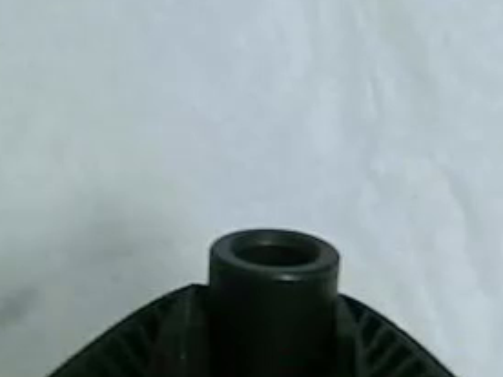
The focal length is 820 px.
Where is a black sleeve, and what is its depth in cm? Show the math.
Location: (274, 310)
Opposite edges: (211, 363), (335, 365)
Apparent span = sqrt((335 - 211)^2 + (365 - 363)^2) = 124 px
Real span: about 2.0 cm
Distance = focal length * real span / apparent span = 820 * 2.0 / 124 = 13.2 cm
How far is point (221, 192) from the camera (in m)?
0.183
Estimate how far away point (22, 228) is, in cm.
18.5
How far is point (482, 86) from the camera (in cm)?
18.2
